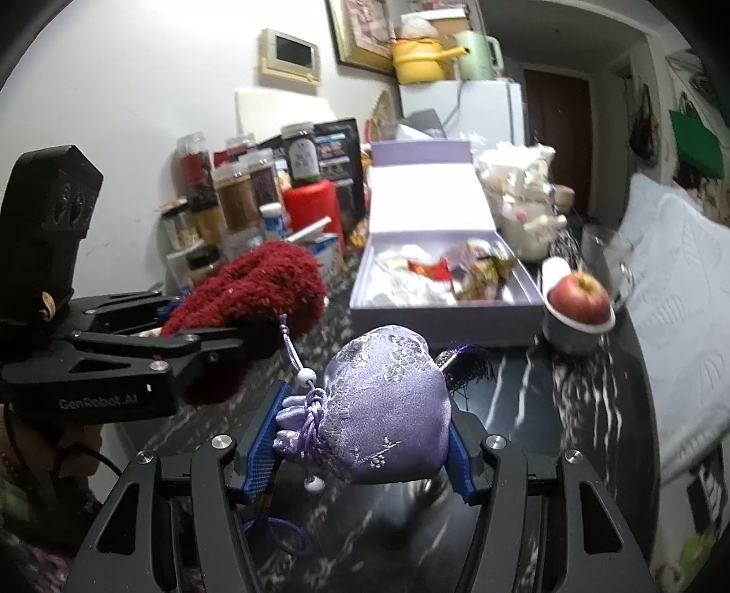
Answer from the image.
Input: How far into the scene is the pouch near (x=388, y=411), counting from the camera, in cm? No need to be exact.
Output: 8 cm
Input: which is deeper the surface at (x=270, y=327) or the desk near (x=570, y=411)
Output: the desk near (x=570, y=411)
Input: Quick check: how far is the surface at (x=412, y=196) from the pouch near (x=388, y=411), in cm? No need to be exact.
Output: 49 cm
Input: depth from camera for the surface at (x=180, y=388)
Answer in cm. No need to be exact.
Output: 8 cm
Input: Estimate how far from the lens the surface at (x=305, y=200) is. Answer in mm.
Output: 444 mm
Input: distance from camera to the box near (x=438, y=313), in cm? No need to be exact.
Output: 28 cm
